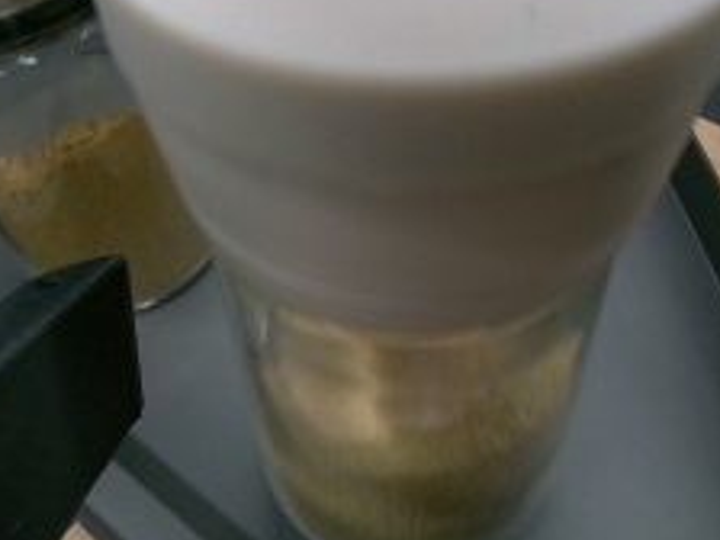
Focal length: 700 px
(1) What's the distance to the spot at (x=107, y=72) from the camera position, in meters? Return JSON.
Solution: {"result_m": 0.169}
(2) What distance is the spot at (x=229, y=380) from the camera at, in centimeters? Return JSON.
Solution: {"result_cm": 21.6}
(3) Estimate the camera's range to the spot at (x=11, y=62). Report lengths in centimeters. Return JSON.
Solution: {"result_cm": 15.9}
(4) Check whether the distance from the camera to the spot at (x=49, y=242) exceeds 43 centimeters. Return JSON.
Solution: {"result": false}
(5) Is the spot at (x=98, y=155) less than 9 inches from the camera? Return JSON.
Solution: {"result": true}
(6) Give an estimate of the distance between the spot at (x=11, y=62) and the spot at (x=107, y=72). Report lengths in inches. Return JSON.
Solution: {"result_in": 0.8}
